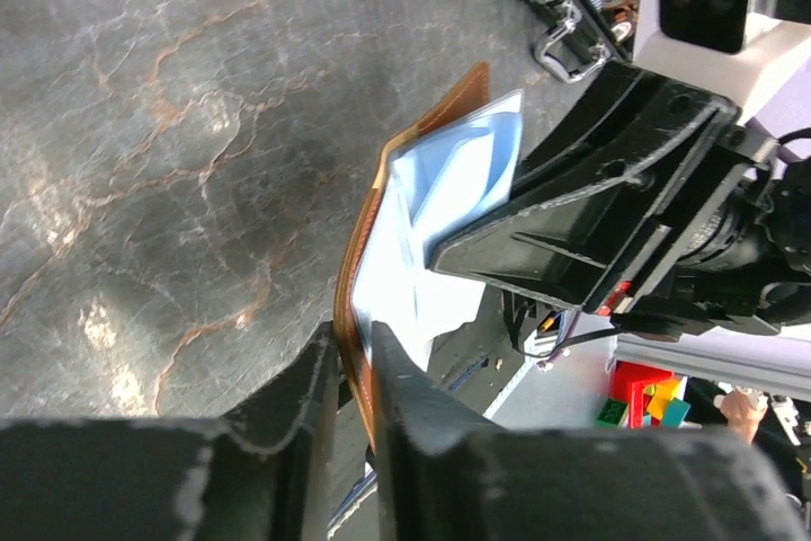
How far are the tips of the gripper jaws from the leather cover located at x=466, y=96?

11.4 centimetres

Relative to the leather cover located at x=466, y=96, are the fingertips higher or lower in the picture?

lower

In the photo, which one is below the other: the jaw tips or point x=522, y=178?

the jaw tips

